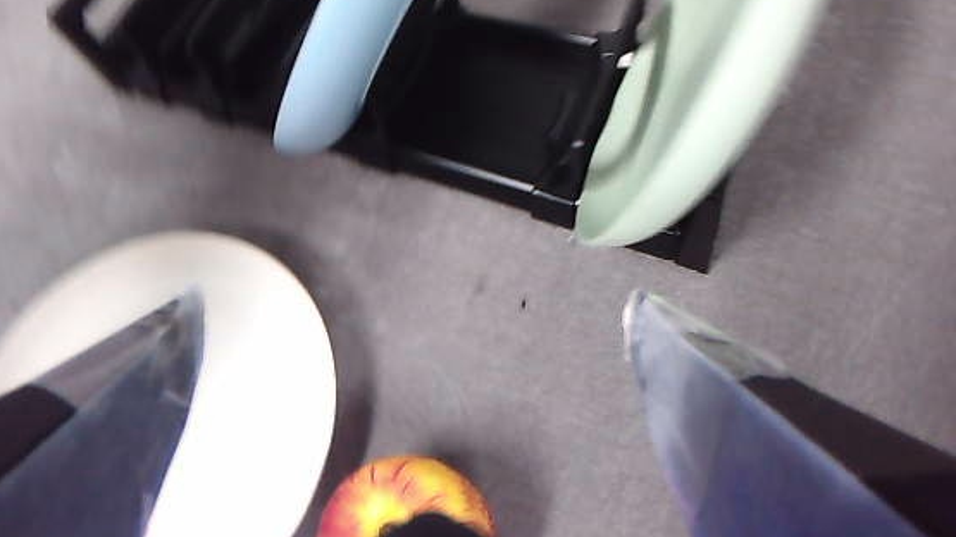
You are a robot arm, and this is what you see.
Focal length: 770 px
Q: sideways and vertical correction to aim the gripper at the apple at (395, 493)? Roughly is fine. Answer in a sentence.
A: The horizontal and vertical correction to target the apple at (395, 493) is 9 mm to the left and 163 mm down.
Q: would 60 mm of forward travel leave the gripper short of the apple at (395, 493)
Yes or no?
A: Yes.
